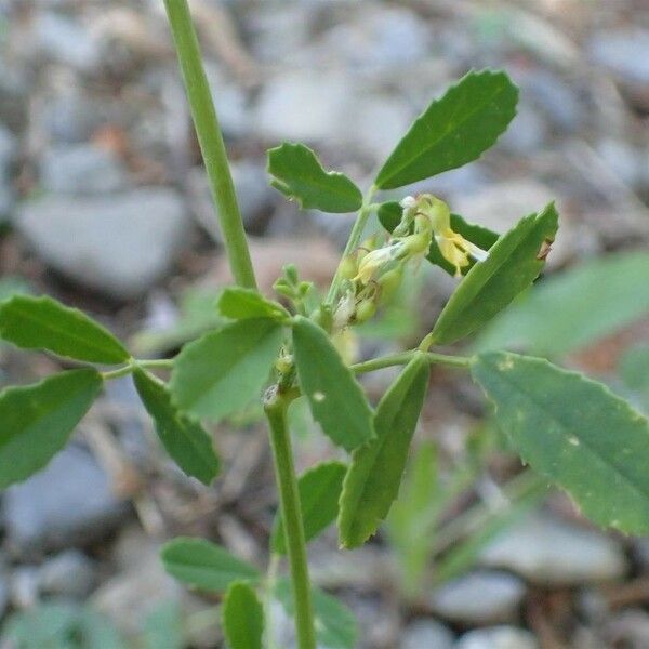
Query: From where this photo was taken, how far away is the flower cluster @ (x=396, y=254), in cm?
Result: 15.3 centimetres.
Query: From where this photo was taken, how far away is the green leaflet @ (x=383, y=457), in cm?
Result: 15.6 centimetres.
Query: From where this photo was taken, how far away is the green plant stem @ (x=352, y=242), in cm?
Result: 15.6 centimetres.
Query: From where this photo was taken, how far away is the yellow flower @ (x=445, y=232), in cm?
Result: 15.6 centimetres.
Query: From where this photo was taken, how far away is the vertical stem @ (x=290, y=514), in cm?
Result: 16.9 centimetres.
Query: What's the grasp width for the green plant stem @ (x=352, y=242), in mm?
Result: 1 millimetre.
